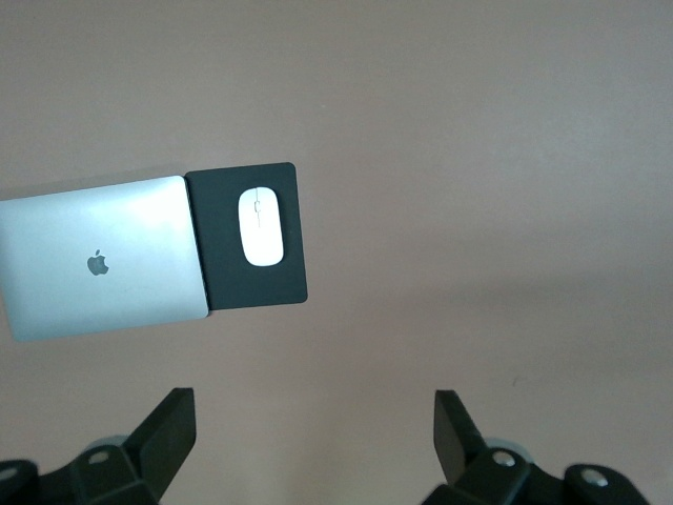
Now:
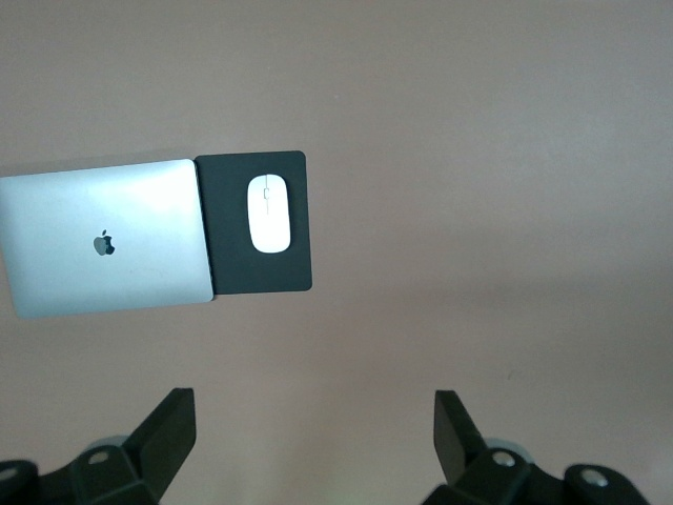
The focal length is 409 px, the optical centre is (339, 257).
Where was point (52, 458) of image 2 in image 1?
hidden
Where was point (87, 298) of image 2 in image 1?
[83, 318]
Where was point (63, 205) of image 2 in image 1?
[56, 227]
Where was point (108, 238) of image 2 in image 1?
[102, 258]
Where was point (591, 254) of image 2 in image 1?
[591, 253]
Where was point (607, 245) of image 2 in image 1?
[606, 244]
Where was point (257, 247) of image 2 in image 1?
[250, 261]
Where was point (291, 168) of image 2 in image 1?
[282, 180]
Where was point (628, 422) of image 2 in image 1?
[639, 425]
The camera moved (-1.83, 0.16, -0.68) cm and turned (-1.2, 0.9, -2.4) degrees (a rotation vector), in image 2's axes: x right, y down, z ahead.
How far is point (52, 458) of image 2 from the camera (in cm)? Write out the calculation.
Same point in image 1: hidden, so can't triangulate
Depth ≈ 66.1 cm
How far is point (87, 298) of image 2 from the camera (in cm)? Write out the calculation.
Same point in image 1: (83, 318)
Lens distortion: small
Corrected for the turn = (83, 318) rotated by (1.2, -0.9, 2.4) degrees = (72, 299)
Shift in x = 72 - 87 = -15 px
Pixels from centre = 72 - 339 = -267 px
Depth = (focal length · move right - pixels from centre · move ahead) / shift = (409 · (-1.83) - (-267) · (-0.68)) / (-15) = (-748.47 - 181.56) / (-15) = -930.03 / (-15) = 62.0 cm
